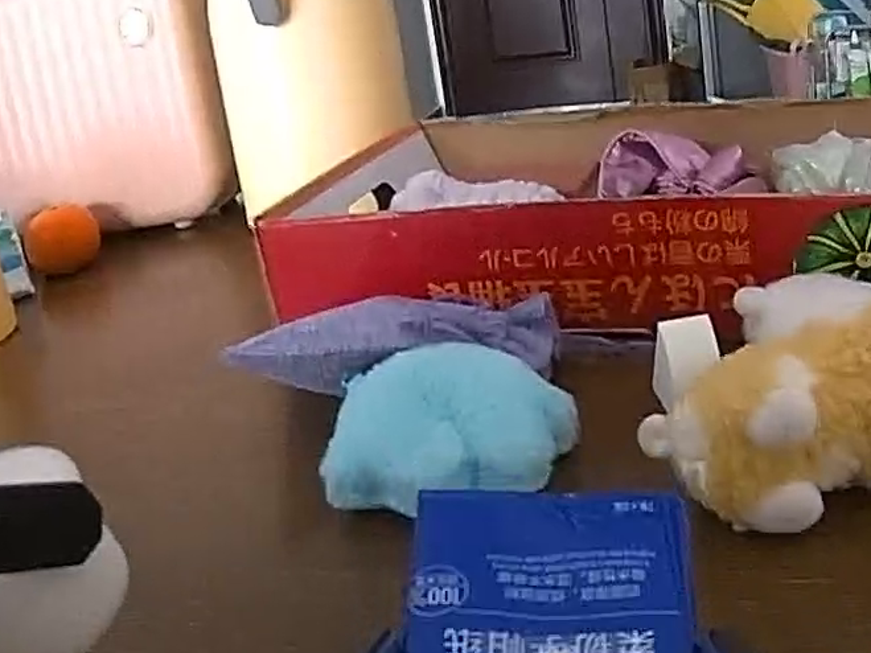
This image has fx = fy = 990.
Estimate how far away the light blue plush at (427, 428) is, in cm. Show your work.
Real span ≈ 9.1 cm
Opposite edges: (327, 450), (573, 398)
Span in pixels = sqrt((573 - 327)^2 + (450 - 398)^2) = 251 px
Distance = focal length * real span / span in pixels = 990 * 9.1 / 251 = 35.9 cm
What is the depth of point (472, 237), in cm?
44.1
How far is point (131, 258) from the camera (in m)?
0.719
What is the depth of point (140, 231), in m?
0.794
